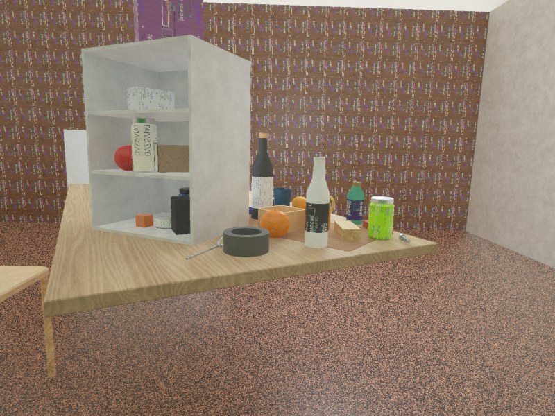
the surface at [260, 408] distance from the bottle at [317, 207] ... 0.9 m
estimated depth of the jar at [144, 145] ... 1.0 m
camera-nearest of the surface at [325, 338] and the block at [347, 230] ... the block at [347, 230]
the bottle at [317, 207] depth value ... 0.9 m
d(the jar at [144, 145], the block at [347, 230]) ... 0.6 m
